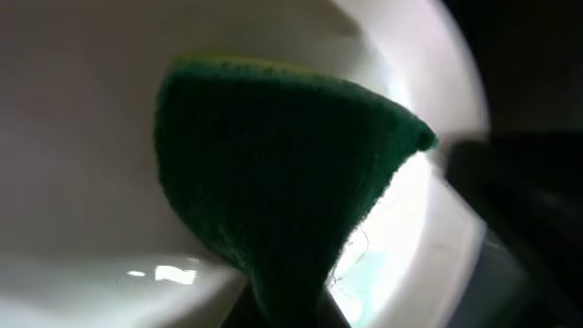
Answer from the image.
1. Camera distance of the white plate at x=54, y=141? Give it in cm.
Approximately 7.4 centimeters.
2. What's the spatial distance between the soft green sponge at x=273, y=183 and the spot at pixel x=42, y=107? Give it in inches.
Roughly 2.1 inches.
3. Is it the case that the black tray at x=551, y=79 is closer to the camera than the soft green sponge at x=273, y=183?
Nope.
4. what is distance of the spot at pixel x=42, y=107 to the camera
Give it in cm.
I'd estimate 7.2 centimeters.
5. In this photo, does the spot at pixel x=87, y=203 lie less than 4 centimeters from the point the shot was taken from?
Nope.
